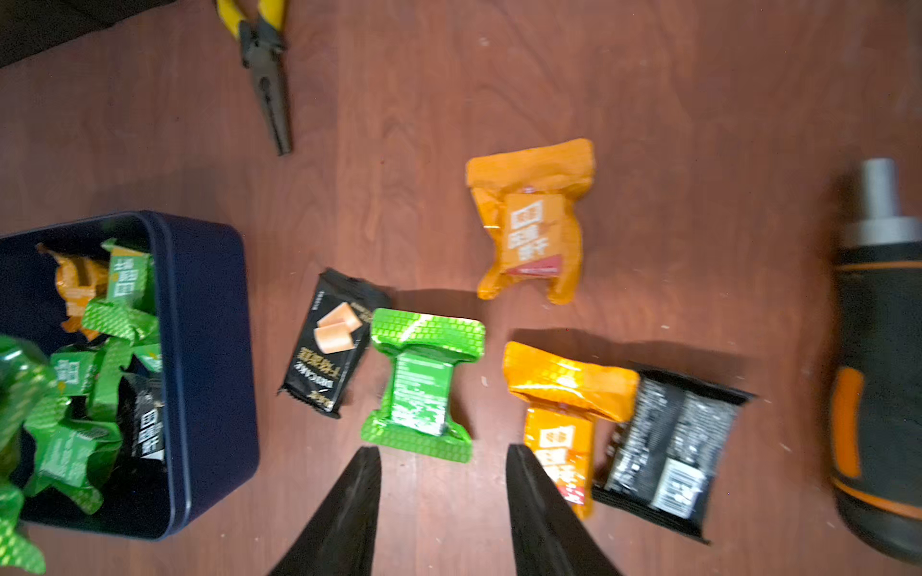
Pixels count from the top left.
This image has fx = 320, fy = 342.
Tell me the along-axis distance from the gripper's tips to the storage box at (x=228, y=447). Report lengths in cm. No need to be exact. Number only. 8
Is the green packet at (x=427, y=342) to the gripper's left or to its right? left
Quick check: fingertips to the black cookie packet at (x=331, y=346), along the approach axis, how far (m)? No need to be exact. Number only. 0.11
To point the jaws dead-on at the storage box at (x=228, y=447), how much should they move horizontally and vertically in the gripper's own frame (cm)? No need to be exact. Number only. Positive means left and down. (15, 10)
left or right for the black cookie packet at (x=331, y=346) left
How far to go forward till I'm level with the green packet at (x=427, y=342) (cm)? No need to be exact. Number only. 9
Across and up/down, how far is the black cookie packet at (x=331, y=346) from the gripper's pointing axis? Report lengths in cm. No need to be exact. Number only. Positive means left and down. (8, 4)
